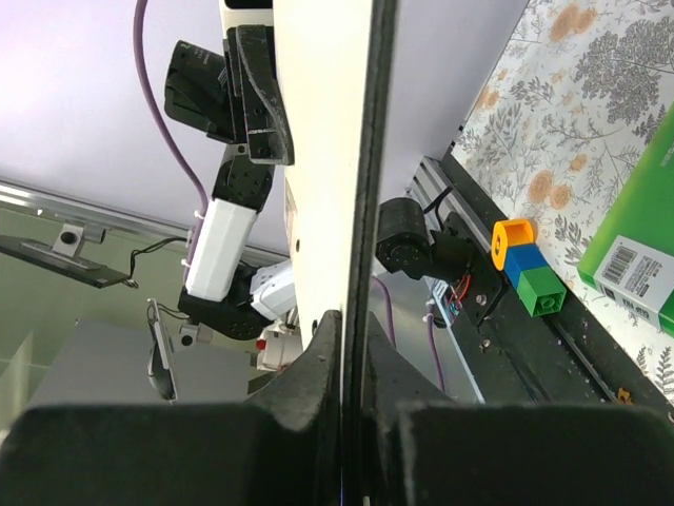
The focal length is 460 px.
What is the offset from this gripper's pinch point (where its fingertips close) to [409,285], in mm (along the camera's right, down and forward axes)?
(120, 36, 639)

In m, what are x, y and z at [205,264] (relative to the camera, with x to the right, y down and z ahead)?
(-0.164, 0.014, 0.580)

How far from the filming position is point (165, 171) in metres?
0.840

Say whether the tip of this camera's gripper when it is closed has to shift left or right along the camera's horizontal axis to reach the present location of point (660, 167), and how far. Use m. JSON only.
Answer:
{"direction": "right", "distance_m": 0.269}

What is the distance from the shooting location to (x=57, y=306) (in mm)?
2806

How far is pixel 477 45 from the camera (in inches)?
29.87

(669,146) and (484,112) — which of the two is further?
(484,112)

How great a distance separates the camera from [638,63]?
1.406 ft

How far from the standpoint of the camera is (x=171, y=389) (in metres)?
0.792

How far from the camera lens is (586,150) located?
0.467 meters

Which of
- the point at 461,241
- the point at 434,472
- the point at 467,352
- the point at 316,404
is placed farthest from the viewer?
the point at 461,241

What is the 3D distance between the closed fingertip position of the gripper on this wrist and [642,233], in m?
0.333

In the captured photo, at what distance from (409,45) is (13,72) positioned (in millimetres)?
630

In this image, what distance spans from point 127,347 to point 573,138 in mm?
2447

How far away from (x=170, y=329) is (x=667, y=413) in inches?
35.46

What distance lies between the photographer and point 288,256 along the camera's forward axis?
37.37 inches

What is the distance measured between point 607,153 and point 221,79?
1.240 ft

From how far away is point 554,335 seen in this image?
1.450 ft

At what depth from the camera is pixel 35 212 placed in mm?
876

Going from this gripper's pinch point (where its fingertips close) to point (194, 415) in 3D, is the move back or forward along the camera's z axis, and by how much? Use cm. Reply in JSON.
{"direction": "back", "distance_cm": 11.6}

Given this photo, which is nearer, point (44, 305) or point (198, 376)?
point (198, 376)

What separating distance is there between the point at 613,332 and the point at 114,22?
778mm

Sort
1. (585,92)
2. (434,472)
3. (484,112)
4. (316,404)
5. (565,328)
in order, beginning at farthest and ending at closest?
(484,112) > (585,92) > (565,328) > (316,404) > (434,472)

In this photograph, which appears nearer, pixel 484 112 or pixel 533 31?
pixel 533 31

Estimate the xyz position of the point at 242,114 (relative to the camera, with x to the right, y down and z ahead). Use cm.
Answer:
(-7.7, -11.3, 37.7)

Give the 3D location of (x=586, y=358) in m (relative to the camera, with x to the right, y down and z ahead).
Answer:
(0.237, 0.101, 0.420)

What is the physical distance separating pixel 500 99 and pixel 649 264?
1.271 feet
